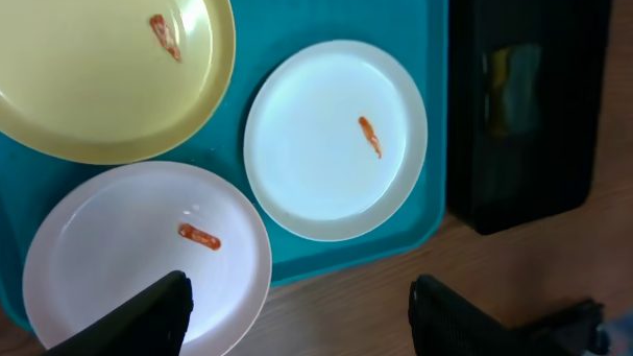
Operator question: how far should I jog the arm left/right and up/down to center on the pale yellow-green round shallow plate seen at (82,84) in inches? Round it. Answer in a sentence. Translate 6 in left and 1 in up.
Do you know how far the fingertips are from the large turquoise-blue rectangular plastic tray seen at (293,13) in inches? Round it. Tell me briefly. My estimate: 10 in.
Distance of the pale yellow-green round shallow plate from the lens in inches? Round it. Answer in a sentence. The camera is 10 in from the pale yellow-green round shallow plate.
